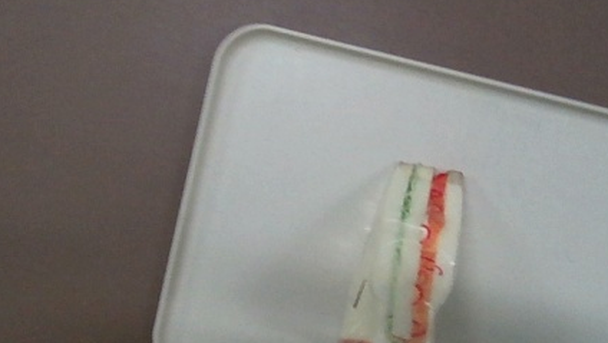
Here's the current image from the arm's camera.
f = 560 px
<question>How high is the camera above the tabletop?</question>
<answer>39.8cm</answer>
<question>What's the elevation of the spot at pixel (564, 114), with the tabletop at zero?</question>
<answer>0.0cm</answer>
